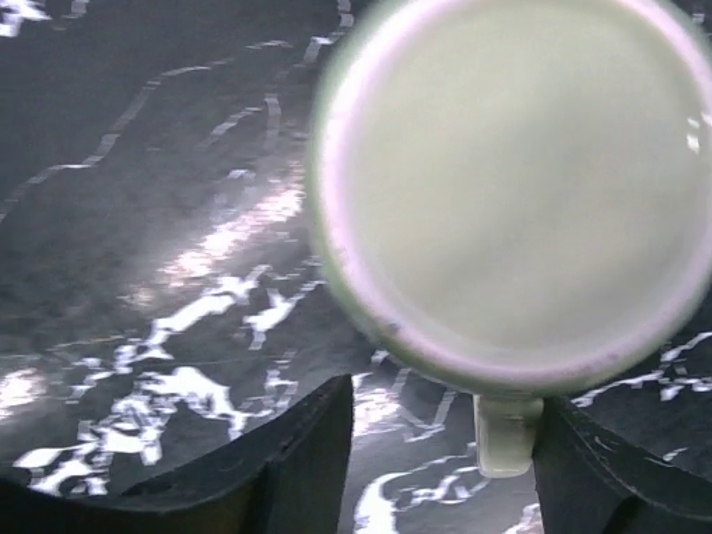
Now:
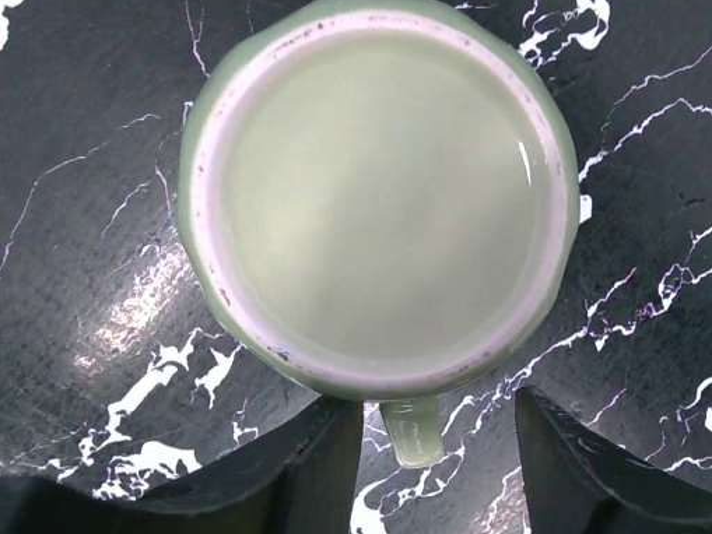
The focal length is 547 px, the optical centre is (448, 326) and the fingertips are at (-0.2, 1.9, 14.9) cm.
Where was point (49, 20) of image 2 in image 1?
out of view
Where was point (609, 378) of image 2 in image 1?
[669, 432]
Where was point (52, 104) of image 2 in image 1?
[191, 9]
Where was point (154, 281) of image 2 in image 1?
[236, 207]
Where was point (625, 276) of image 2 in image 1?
out of view
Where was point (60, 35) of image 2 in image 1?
out of view
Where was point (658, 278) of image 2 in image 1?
out of view
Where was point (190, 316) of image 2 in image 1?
[263, 251]
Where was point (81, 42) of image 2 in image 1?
out of view
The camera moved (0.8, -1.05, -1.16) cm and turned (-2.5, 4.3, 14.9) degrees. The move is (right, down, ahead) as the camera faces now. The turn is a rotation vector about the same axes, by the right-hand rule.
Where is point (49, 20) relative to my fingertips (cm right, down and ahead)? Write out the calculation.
Same point in image 1: out of view, so can't triangulate
Depth by eye ≈ 16.2 cm
Right of the camera ≈ -11.9 cm
Down from the camera ≈ -9.2 cm
From the fingertips = (right, down, depth) − fingertips = (-11.9, -9.2, 16.2) − (-0.2, 1.9, 14.9) = (-11.7, -11.1, 1.3) cm
Between the fingers? no
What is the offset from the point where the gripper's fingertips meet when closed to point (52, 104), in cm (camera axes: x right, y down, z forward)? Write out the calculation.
Same point in image 1: (191, 9)
Lens distortion: small
Corrected for the turn = (191, 9) rotated by (2.5, -4.3, -14.9) degrees = (49, 50)
Disparity in y = 50 − 104 = -54 px
Pixels from centre = 50 − 326 = -276 px
Depth = (focal length × move down − pixels from centre × move ahead) / disparity = (547 × (-1.05) − (-276) × (-1.16)) / (-54) = (-574.35 − 320.16) / (-54) = -894.51 / (-54) = 16.6 cm
Right of the camera ≈ -12.2 cm
Down from the camera ≈ -6.9 cm
From the fingertips = (right, down, depth) − fingertips = (-12.2, -6.9, 16.6) − (-0.2, 1.9, 14.9) = (-12.0, -8.8, 1.7) cm
Between the fingers? no
